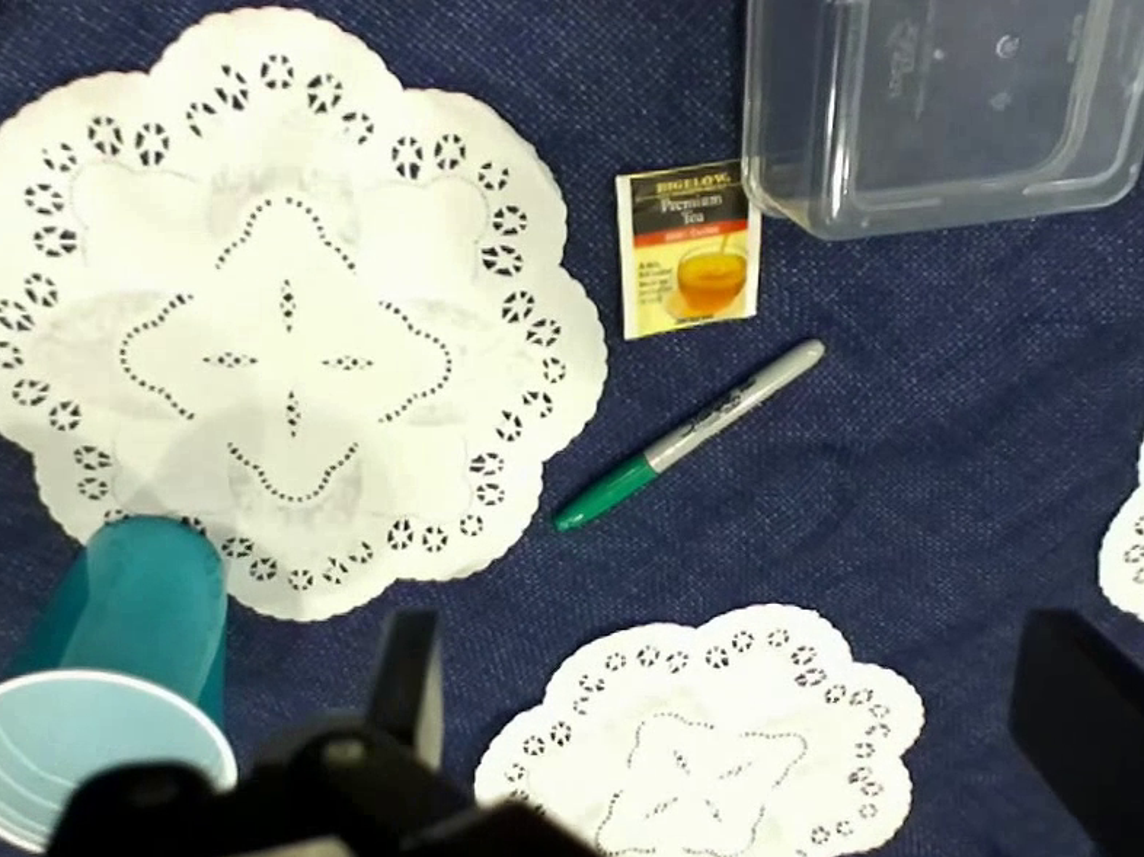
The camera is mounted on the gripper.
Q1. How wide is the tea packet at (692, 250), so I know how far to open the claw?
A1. About 5.6 cm.

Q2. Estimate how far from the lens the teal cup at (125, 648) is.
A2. About 36.8 cm.

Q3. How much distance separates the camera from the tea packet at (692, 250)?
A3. About 41.1 cm.

